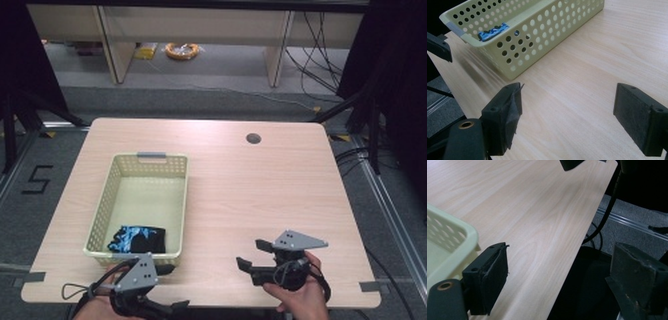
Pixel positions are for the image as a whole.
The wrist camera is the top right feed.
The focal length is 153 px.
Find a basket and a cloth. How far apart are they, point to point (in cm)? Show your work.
Basket: at (539, 32), depth ≈ 24.4 cm
Cloth: at (491, 31), depth ≈ 33.3 cm
Gap across the image ≈ 11.7 cm
Depth gap = 33.3 - 24.4 = 8.9 cm
Straight-line distance = √(gap across the image² + depth gap²) = √(11.7² + 8.9²) = 14.7 cm
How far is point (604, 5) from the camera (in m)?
0.35
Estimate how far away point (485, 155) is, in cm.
5.1
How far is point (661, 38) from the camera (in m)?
0.24
